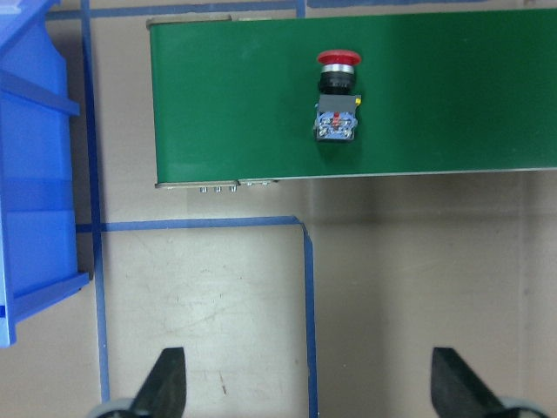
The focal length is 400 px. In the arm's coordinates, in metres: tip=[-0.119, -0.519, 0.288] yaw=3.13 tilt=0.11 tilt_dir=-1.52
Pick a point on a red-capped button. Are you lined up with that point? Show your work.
Red-capped button: pixel (346, 57)
Spot straight below the gripper: (296, 261)
Gap right in the image ≈ 0.050 m
Gap up in the image ≈ 0.199 m
Image right, in the arm's axes = (cos(yaw), sin(yaw)) = (cos(3.13), sin(3.13)) = (-1.000, 0.012)
Image up, in the arm's axes = (-sin(yaw), cos(yaw)) = (-0.012, -1.000)
Move = gap right * image right + gap up * image up = 0.050 * (-1.000, 0.012) + 0.199 * (-0.012, -1.000) = (-0.052, -0.198) m
Target = tip + move = (-0.119, -0.519) + (-0.052, -0.198) = (-0.171, -0.717) m
Length of the move = sqrt((-0.052)^2 + (-0.198)^2) = 0.205 m
Lined up (within 0.02 m)? 0.205 >= 0.02, so no
